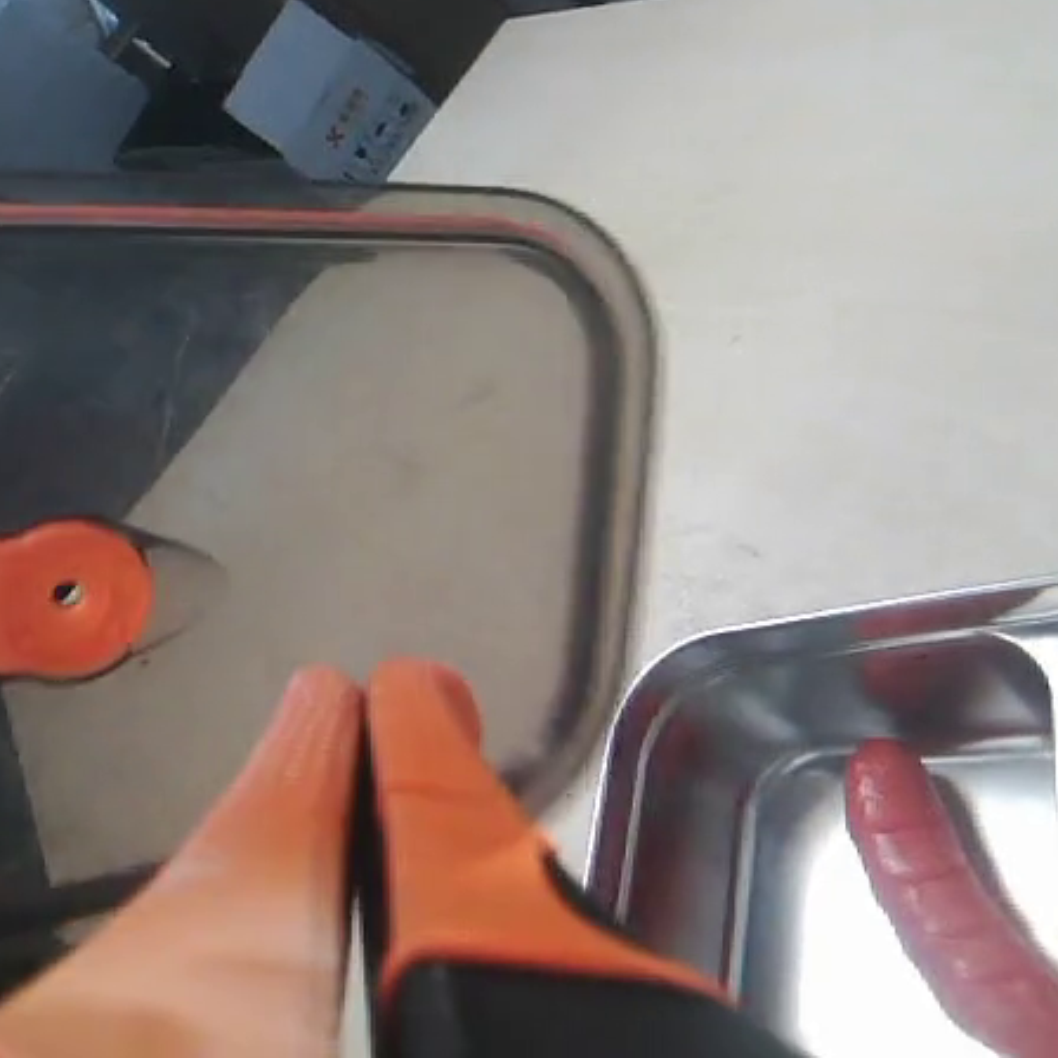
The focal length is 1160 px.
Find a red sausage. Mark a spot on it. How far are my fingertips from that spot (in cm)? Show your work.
Where the fingertips would meet: at (368, 794), depth ~ 12.0 cm
Red sausage: at (988, 974), depth ~ 29.9 cm
Ahead = object depth - fingertip depth = 29.9 - 12.0 = 17.9 cm
Right of the fingertips ~ 15.6 cm
Down from the fingertips ~ 9.0 cm
Total distance = sqrt(ahead**2 + right**2 + down**2) = sqrt(17.9**2 + 15.6**2 + 9.0**2) = 25.4 cm
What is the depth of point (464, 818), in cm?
8.7
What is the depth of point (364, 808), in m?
0.10
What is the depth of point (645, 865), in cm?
36.3
